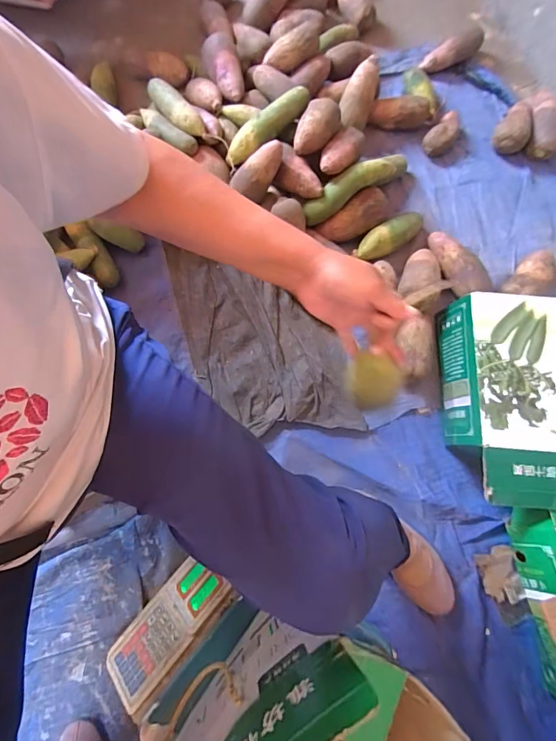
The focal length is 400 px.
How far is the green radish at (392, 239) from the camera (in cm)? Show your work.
Endpoints: (356, 256), (422, 217)
True size ≈ 16.8 cm
Apparent size = sqrt((422 - 356)^2 + (256 - 217)^2) = 77 px
Depth = focal length * true size / apparent size = 400 * 16.8 / 77 = 87.3 cm
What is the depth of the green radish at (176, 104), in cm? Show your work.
Endpoints: (148, 81), (204, 136)
True size ≈ 17.1 cm
Apparent size = sqrt((204 - 148)^2 + (136 - 81)^2) = 78 px
Depth = focal length * true size / apparent size = 400 * 17.1 / 78 = 87.7 cm
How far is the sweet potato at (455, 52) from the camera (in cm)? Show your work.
Endpoints: (420, 69), (484, 30)
True size ≈ 19.5 cm
Apparent size = sqrt((484 - 420)^2 + (69 - 30)^2) = 75 px
Depth = focal length * true size / apparent size = 400 * 19.5 / 75 = 104.0 cm
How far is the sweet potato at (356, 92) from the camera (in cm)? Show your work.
Endpoints: (373, 55), (348, 127)
True size ≈ 17.8 cm
Apparent size = sqrt((373 - 348)^2 + (127 - 55)^2) = 76 px
Depth = focal length * true size / apparent size = 400 * 17.8 / 76 = 93.7 cm
